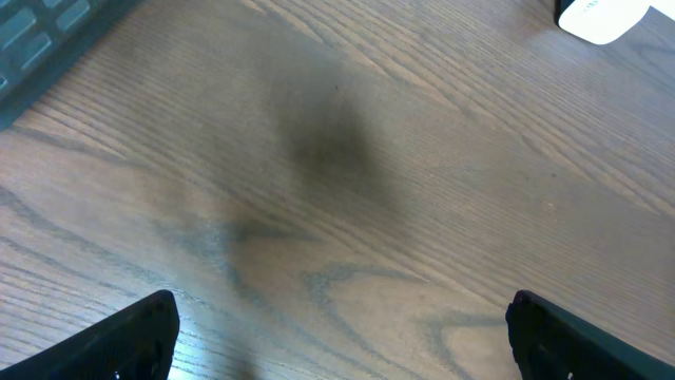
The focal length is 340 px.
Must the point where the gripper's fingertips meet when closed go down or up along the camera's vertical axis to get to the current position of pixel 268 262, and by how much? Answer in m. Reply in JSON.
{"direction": "down", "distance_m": 0.023}

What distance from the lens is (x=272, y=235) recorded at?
27.6 centimetres

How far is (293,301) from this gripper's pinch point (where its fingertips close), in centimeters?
18.5

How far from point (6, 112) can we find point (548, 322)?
0.327 metres

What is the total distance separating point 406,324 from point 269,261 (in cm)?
12.8

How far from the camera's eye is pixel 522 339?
0.282ft

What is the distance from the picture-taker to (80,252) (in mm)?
236

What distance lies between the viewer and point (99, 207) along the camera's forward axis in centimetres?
24.5

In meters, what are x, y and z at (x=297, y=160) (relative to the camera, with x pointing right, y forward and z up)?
(-0.037, 0.296, 0.026)

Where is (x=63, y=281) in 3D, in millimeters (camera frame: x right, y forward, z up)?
(-187, 229, -61)

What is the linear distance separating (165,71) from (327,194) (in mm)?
169

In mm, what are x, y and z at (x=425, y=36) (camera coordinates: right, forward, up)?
(92, 370, 167)

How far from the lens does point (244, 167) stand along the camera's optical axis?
282 mm

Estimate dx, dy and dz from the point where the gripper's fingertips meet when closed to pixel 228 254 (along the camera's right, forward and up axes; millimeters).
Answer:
(-85, 168, -16)

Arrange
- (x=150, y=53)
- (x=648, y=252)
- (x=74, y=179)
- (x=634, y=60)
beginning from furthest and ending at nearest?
(x=634, y=60), (x=648, y=252), (x=150, y=53), (x=74, y=179)

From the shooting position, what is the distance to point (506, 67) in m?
0.393

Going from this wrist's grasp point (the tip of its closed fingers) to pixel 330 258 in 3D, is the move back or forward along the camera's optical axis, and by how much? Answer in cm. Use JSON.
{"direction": "forward", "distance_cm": 18.9}

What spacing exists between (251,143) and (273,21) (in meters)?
0.124

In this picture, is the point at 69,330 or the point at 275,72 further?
the point at 275,72

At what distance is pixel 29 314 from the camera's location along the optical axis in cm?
22.0

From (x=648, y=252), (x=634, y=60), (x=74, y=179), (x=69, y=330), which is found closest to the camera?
(x=69, y=330)

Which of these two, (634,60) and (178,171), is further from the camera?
(634,60)

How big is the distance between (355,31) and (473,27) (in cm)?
14.8

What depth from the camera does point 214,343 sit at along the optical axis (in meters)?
0.246

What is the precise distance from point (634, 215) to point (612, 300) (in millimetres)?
110

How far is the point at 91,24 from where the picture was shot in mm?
253

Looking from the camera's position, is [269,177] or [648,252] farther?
[648,252]
